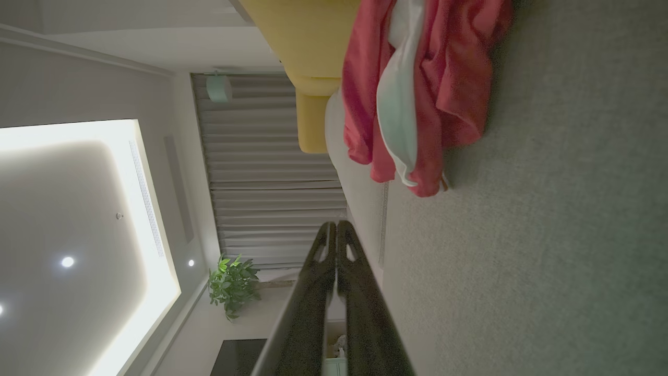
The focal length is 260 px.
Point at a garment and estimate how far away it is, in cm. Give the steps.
Position in the image: (395, 94)
Opposite edges: (377, 91), (413, 93)
Size in the image = sqrt((413 - 377)^2 + (93 - 91)^2) = 36 px
True size: about 2.3 cm
Distance = focal length * true size / size in the image = 260 * 2.3 / 36 = 16.6 cm
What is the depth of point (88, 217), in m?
2.130
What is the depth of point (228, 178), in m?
3.758
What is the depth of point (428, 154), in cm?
17.9
